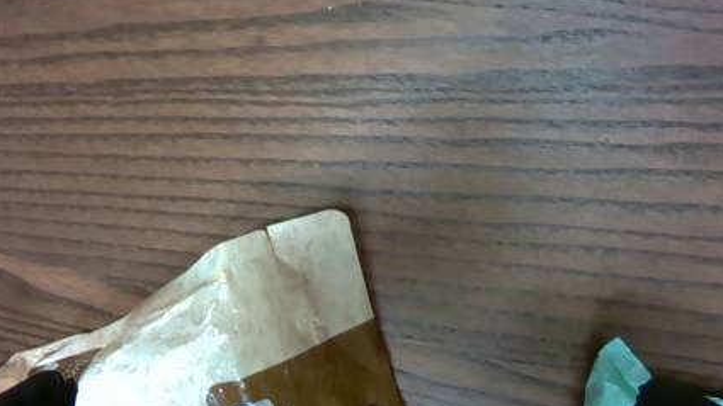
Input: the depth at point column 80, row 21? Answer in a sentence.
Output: Along the camera's viewing axis, point column 80, row 21 is 22 cm out.
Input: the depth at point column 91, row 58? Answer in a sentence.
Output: Along the camera's viewing axis, point column 91, row 58 is 22 cm out.
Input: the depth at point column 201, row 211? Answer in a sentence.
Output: Along the camera's viewing axis, point column 201, row 211 is 21 cm out.
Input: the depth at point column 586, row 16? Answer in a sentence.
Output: Along the camera's viewing axis, point column 586, row 16 is 18 cm out.
